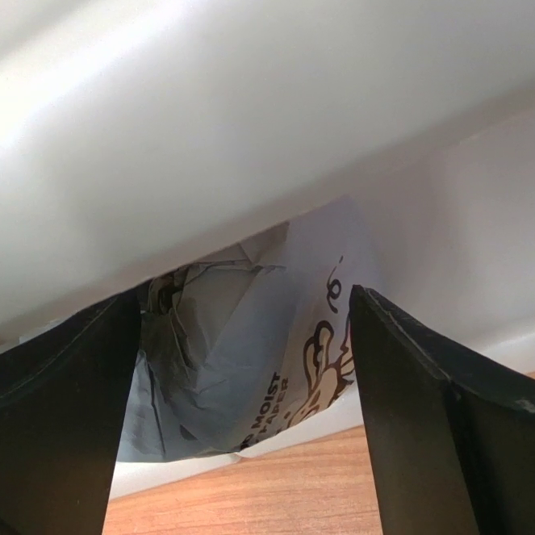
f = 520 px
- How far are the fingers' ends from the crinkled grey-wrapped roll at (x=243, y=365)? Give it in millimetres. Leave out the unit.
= 21
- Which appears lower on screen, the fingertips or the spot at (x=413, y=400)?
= the spot at (x=413, y=400)
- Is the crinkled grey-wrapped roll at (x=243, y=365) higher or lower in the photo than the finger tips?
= lower
